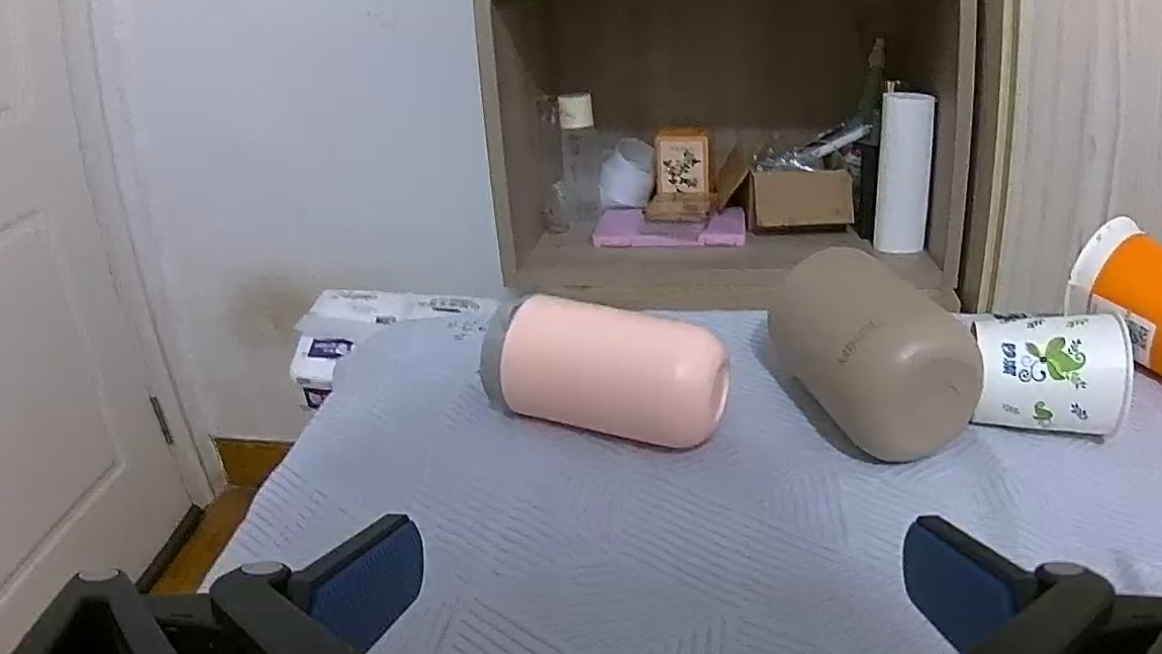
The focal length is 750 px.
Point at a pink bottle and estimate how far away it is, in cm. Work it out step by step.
Position in the image: (570, 363)
Edge pixels: (484, 344), (727, 395)
Apparent size = sqrt((727 - 484)**2 + (395 - 344)**2) = 248 px
Real size ~ 12.1 cm
Distance = focal length * real size / apparent size = 750 * 12.1 / 248 = 36.6 cm
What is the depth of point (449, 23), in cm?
101.5
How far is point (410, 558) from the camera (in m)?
0.13
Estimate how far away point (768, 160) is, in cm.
92.2
